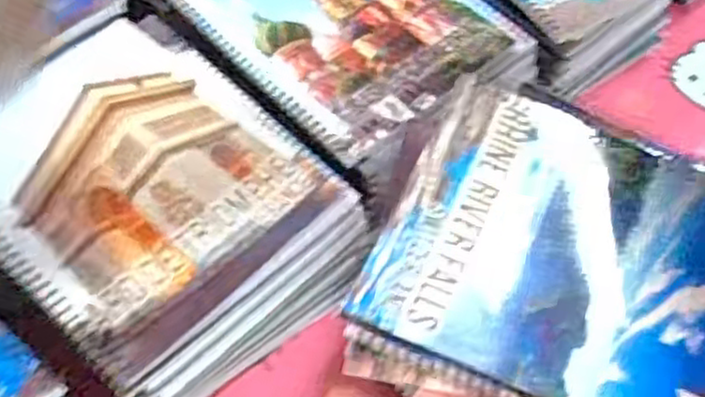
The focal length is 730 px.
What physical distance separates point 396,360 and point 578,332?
0.291 ft

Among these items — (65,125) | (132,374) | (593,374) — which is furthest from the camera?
(65,125)

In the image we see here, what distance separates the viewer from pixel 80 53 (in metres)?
0.485

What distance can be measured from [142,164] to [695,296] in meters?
0.306

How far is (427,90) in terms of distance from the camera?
1.493 ft

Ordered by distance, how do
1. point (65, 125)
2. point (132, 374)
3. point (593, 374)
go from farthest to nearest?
point (65, 125) → point (132, 374) → point (593, 374)

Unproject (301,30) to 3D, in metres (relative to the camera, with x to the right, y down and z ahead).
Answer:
(-0.032, -0.109, 0.484)

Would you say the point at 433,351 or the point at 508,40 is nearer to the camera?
the point at 433,351

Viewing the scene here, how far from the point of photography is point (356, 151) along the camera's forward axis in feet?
1.415

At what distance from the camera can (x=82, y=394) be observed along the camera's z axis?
0.426 m

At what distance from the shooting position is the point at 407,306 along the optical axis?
35.6 centimetres

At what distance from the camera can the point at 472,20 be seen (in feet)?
1.595

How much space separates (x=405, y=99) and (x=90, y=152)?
18.4 cm

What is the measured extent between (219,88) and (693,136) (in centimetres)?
35.0

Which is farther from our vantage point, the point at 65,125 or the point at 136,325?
the point at 65,125

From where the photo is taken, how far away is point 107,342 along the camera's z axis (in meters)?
0.375

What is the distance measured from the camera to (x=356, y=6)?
500 millimetres

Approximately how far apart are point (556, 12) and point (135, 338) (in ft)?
1.091

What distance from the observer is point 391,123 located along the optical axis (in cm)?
43.9

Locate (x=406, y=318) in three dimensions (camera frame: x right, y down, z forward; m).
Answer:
(0.027, 0.058, 0.353)

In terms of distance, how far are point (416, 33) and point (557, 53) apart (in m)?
0.103

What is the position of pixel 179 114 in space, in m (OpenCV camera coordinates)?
(-0.101, -0.050, 0.450)

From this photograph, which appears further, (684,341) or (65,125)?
(65,125)
